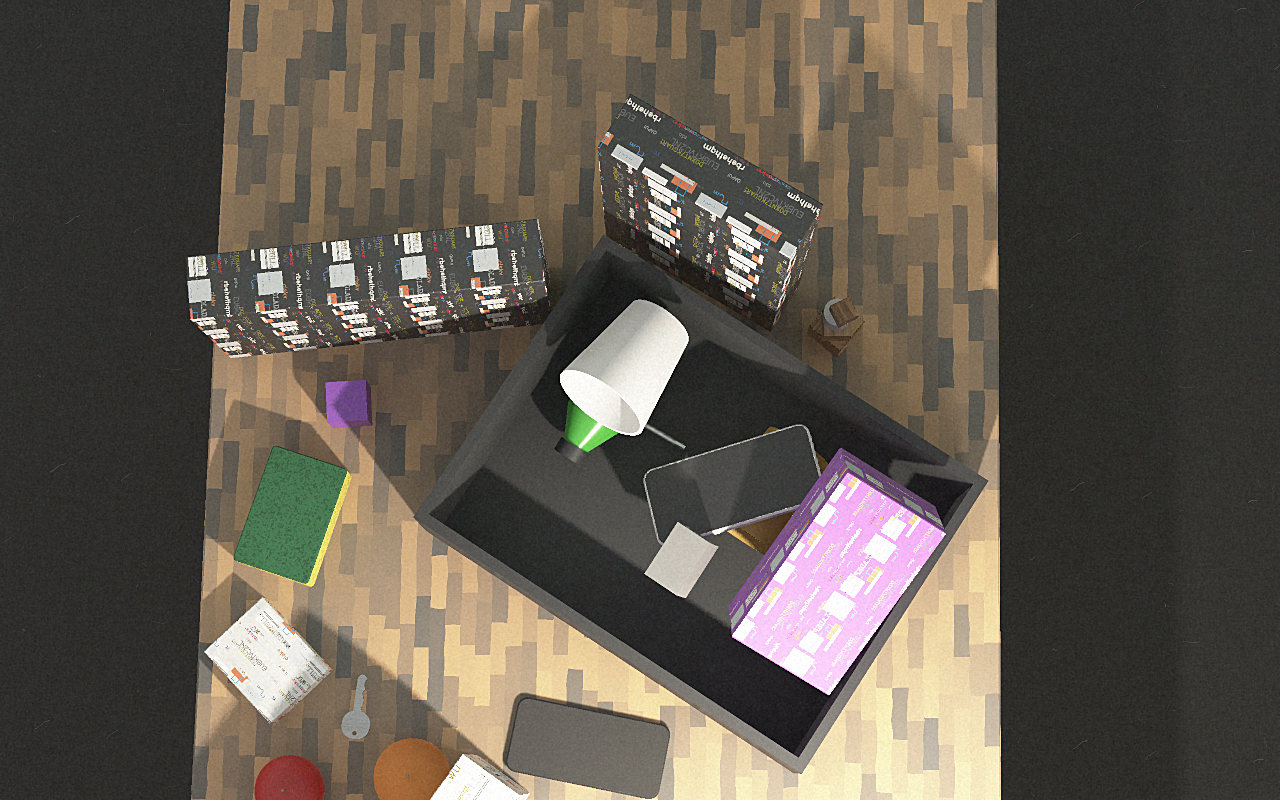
<question>Would the key at pixel (357,716) be more than 0.9m from the camera in this shot? Format: JSON</question>
<answer>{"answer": true}</answer>
<question>From where this photo was taken, how far away is the block at pixel (681,560), in metres? Roughly is fine. Format: JSON</question>
<answer>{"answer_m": 2.0}</answer>
<question>The surface at (1183,407) vs the surface at (694,5): is the first one farther from the camera? Format: JSON</question>
<answer>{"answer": true}</answer>
<question>Give me the depth of the surface at (757,240). Answer in metres. Roughly is fine. Format: JSON</question>
<answer>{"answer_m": 1.8}</answer>
